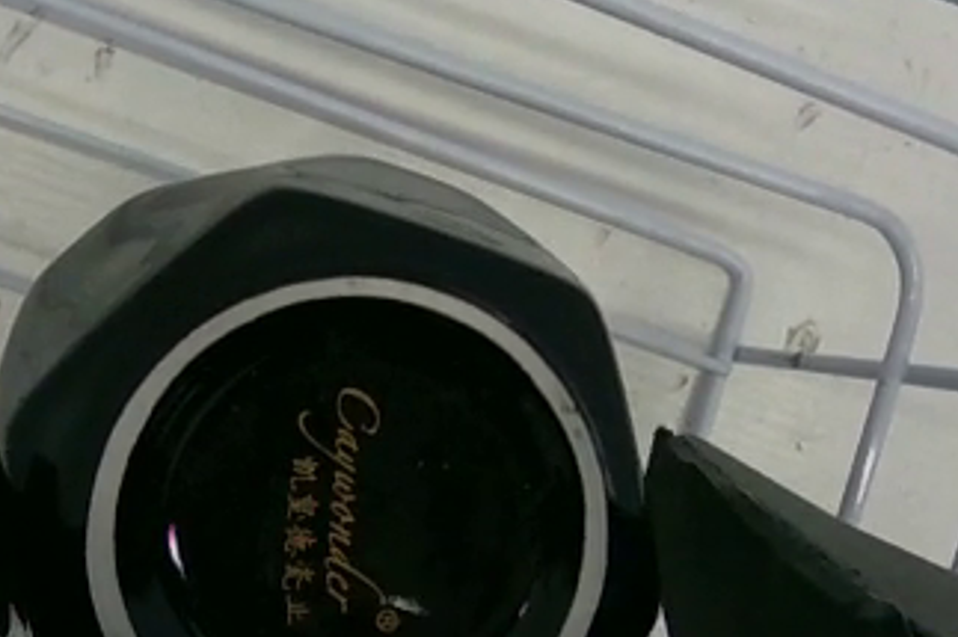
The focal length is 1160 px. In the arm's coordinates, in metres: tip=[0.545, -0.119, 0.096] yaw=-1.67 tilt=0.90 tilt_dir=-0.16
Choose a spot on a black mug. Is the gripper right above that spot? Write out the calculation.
Black mug: at (312, 546)
Spot straight below the gripper: (296, 523)
Error right in the image: about 0.001 m
Error up in the image: about 0.000 m
Image right, in the arm's axes = (cos(yaw), sin(yaw)) = (cos(-1.67), sin(-1.67)) = (-0.099, -0.995)
Image up, in the arm's axes = (-sin(yaw), cos(yaw)) = (0.995, -0.099)
Move = error right * image right + error up * image up = 0.001 * (-0.099, -0.995) + 0.000 * (0.995, -0.099) = (0.000, -0.001) m
New position = tip + move = (0.545, -0.119) + (0.000, -0.001) = (0.545, -0.120) m
Distance to move = sqrt(0.000^2 + (-0.001)^2) = 0.001 m
Lined up (within 0.02 m)? 0.001 < 0.02, so yes
